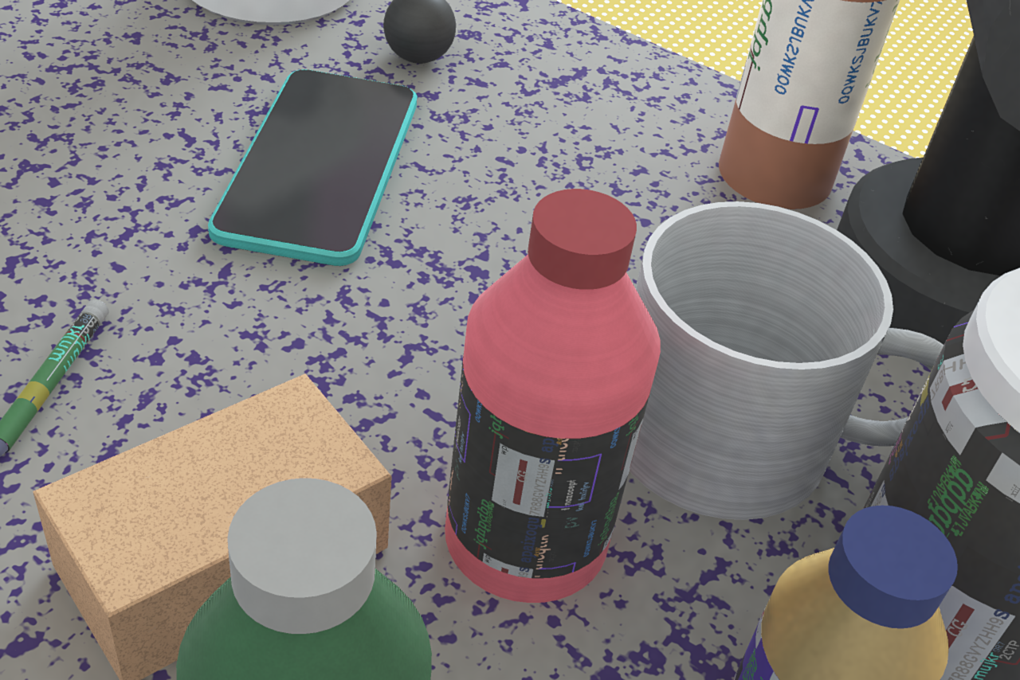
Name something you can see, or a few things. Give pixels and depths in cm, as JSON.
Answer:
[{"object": "box", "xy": [181, 510], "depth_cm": 38.6}, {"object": "mug", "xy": [770, 308], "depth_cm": 49.8}]

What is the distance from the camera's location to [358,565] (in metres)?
0.242

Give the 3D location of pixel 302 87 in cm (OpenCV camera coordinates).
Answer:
(-10.8, -13.1, 62.7)

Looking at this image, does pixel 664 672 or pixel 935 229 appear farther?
pixel 935 229

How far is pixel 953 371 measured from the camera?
1.207 feet

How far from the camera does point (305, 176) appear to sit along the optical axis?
57.3 cm

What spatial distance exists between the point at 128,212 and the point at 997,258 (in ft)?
1.276

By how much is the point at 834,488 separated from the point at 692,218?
122 mm

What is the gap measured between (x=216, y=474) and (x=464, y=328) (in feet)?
0.505

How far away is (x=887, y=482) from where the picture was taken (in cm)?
40.9

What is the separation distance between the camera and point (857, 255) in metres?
0.454

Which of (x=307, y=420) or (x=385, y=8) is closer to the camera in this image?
(x=307, y=420)

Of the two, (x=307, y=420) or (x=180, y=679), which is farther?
(x=307, y=420)

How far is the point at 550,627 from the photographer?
16.47 inches

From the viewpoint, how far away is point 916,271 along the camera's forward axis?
1.725 feet

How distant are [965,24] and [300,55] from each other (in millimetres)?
2070

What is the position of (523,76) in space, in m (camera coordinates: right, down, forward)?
(0.008, -0.147, 0.672)

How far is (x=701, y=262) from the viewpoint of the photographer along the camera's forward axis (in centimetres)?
48.4
